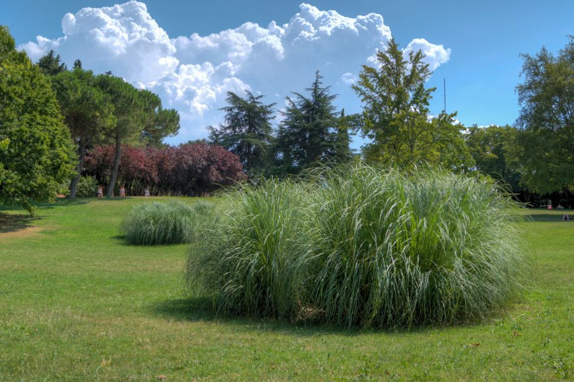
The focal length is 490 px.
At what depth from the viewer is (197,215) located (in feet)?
72.8

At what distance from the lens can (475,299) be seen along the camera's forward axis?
7.06m

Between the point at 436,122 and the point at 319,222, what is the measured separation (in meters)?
13.2

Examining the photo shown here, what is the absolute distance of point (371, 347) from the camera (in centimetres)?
563

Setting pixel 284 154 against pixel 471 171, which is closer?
pixel 471 171

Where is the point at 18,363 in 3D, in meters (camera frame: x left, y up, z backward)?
(2.52, -1.62, -4.63)

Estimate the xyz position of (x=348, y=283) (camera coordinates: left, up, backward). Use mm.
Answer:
(-861, -1294, -7004)

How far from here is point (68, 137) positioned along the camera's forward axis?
28.0m

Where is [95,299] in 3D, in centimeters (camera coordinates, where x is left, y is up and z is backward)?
(356, -200, -911)

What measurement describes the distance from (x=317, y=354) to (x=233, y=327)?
1.88 metres

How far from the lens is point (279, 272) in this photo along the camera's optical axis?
24.4 feet

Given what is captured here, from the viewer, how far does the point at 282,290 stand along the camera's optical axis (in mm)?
7339

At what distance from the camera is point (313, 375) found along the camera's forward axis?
4.60 meters

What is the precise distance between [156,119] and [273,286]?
121 ft

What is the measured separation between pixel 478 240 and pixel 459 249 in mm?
524

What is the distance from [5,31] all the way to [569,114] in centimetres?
3721

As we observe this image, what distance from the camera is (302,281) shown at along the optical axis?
7209mm

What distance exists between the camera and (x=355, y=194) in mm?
7476

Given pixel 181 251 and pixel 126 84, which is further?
pixel 126 84

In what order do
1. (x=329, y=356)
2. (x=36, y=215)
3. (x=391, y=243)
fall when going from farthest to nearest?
(x=36, y=215) > (x=391, y=243) > (x=329, y=356)

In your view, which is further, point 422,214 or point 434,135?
point 434,135

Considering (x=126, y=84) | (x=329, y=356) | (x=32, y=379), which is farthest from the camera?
(x=126, y=84)

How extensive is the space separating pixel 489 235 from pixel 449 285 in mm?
1320
